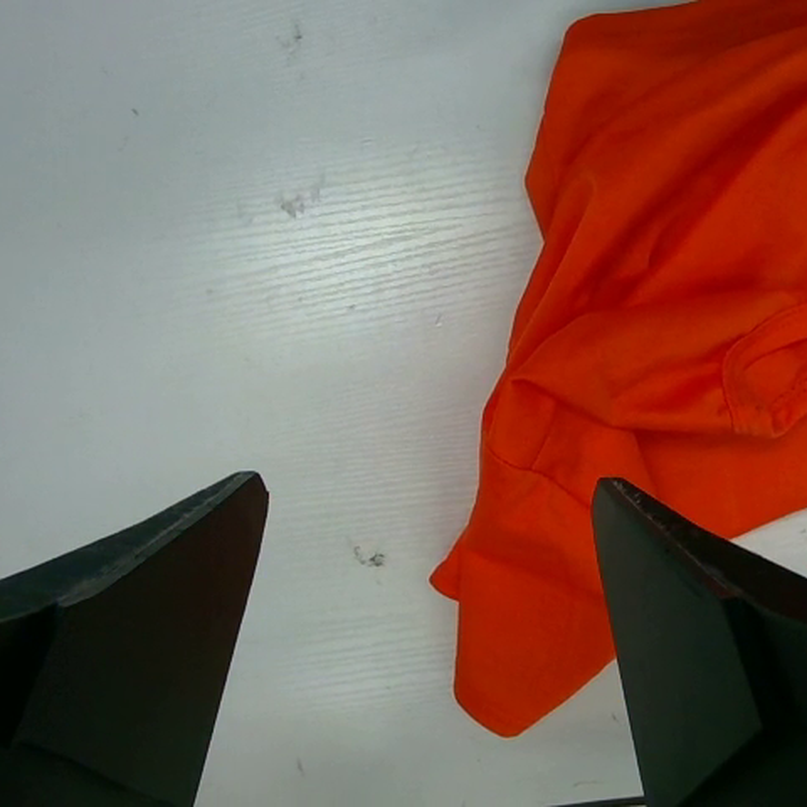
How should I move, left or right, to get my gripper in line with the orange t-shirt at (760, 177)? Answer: The orange t-shirt at (760, 177)? right.
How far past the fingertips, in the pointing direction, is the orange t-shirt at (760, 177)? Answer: 0.179 m ahead.
